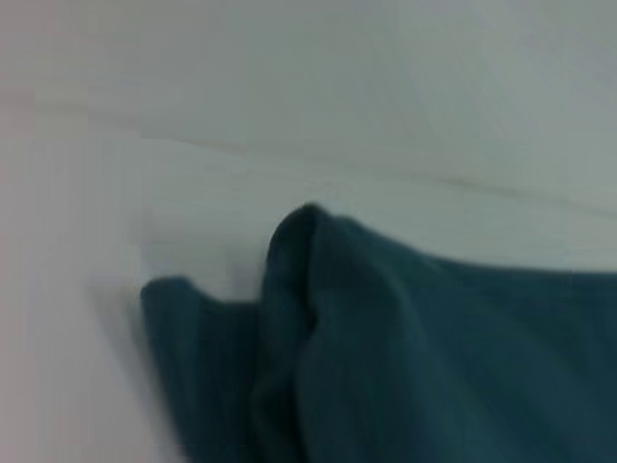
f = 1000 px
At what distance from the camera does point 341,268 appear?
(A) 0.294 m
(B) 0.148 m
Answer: A
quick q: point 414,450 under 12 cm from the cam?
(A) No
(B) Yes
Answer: A
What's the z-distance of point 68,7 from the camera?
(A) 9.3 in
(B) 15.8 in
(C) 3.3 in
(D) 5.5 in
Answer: B
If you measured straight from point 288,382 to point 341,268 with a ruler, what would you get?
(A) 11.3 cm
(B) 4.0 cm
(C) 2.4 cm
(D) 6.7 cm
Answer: B
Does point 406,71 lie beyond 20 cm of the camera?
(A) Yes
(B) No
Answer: A
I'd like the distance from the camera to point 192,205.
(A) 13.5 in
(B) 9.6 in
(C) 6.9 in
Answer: A
